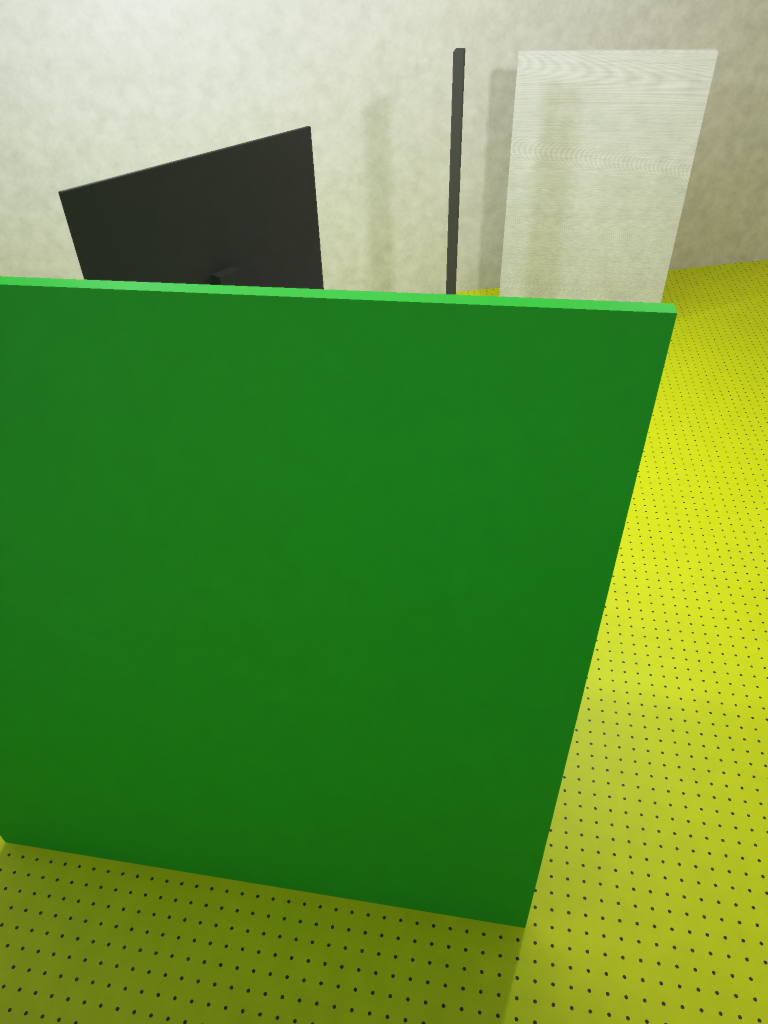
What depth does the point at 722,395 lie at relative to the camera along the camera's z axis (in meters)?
2.97

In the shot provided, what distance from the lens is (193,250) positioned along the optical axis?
4.335 ft

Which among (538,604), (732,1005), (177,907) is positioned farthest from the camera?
(177,907)

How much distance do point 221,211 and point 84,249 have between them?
288 millimetres

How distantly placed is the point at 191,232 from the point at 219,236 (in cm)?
6.6

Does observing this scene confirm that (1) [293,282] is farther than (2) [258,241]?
Yes

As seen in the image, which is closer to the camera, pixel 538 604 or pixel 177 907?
pixel 538 604

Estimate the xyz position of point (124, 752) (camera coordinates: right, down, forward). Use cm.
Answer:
(-44.8, 41.6, 123.1)

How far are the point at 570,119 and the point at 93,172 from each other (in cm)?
210.2

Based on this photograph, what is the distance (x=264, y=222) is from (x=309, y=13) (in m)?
2.17

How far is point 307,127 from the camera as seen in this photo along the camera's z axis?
1.42m

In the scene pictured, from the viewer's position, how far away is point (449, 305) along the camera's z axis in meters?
0.63

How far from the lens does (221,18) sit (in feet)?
9.64

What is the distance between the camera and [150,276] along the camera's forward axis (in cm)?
127.3

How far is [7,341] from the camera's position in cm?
73.2

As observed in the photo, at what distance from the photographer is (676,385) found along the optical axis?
3.04m

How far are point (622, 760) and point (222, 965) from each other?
974mm

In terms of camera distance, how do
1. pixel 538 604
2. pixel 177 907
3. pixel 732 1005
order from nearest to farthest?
pixel 538 604 → pixel 732 1005 → pixel 177 907

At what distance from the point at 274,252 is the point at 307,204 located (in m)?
0.13

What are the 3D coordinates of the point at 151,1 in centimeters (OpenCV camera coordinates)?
(-93.3, -204.8, 285.9)

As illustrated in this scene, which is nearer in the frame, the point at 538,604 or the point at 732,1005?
the point at 538,604

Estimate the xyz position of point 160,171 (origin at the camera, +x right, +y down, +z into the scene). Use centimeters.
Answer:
(-37.9, -57.8, 121.0)

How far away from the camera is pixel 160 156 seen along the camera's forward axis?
10.512 feet
